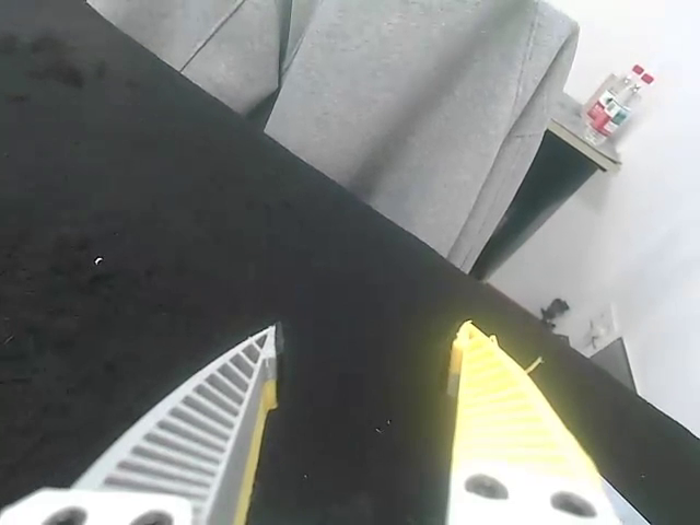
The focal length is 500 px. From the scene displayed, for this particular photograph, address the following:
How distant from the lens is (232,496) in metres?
0.09

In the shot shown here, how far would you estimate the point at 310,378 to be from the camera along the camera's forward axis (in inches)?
11.57

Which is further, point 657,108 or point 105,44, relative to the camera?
point 657,108

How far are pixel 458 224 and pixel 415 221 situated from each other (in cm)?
5.0

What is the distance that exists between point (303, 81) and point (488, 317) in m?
0.31

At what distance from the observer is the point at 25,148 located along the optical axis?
0.31 metres

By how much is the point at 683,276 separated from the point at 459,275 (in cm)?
100.8

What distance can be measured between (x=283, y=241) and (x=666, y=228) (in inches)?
49.93

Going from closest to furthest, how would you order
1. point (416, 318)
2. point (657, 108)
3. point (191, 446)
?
point (191, 446), point (416, 318), point (657, 108)

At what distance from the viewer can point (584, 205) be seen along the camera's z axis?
1481 mm

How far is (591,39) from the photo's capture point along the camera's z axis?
4.474 ft

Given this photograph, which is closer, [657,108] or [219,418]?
[219,418]

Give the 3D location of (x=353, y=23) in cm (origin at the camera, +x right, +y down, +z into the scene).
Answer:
(1.7, -23.4, 50.3)

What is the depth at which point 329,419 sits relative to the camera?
281mm

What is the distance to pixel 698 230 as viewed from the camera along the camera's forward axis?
3.845ft

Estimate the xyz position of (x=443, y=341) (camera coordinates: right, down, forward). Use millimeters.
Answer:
(80, 65, 375)

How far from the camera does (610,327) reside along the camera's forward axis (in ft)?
4.55

